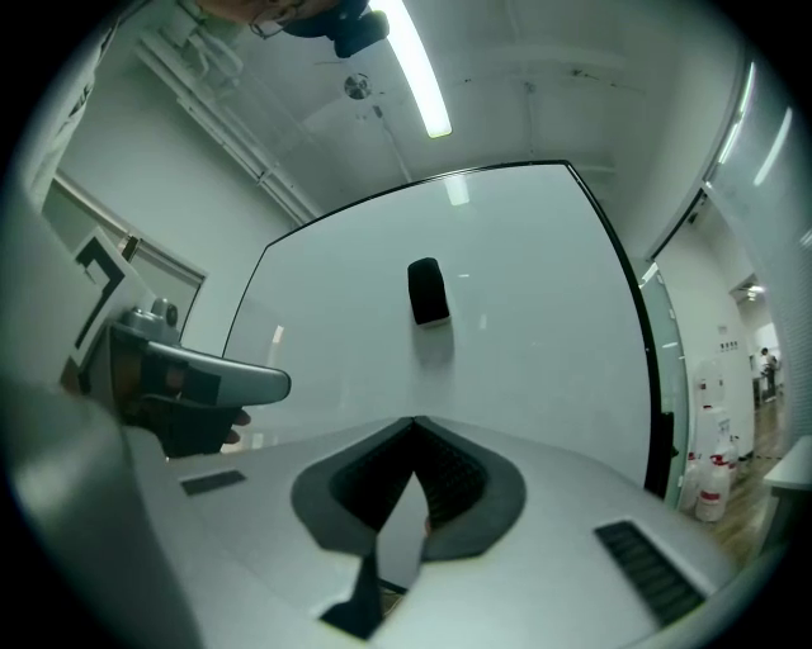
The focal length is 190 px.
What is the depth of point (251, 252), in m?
1.522
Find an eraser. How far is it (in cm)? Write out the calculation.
Location: (428, 292)
Opposite edges: (408, 296), (444, 289)
Size in pixels = sqrt((444 - 408)**2 + (296 - 289)**2) = 37 px
True size ~ 5.7 cm
Depth = focal length * true size / size in pixels = 190 * 5.7 / 37 = 29.3 cm
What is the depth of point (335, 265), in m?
0.448
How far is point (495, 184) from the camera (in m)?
0.353
